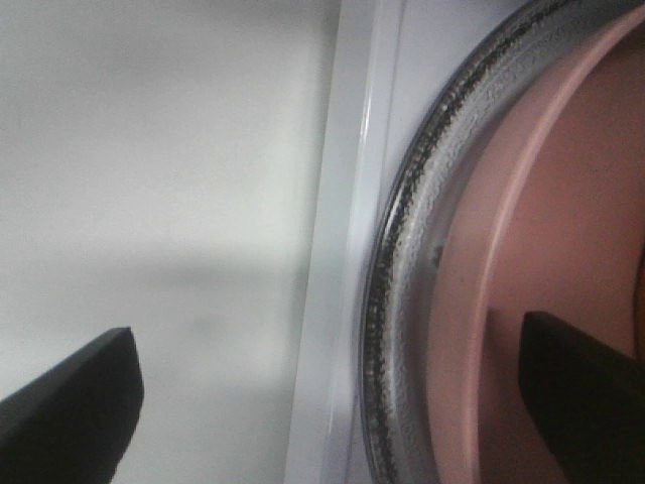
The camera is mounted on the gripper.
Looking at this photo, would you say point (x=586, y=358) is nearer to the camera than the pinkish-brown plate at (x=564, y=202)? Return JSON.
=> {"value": true}
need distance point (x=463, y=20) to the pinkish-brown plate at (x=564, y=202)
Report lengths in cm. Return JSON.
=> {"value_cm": 6.1}
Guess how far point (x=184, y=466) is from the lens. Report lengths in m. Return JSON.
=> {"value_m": 0.170}
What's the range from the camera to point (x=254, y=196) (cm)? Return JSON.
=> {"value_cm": 17.6}
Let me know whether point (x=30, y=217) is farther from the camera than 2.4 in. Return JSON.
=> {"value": true}
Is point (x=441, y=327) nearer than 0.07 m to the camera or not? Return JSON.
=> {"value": false}
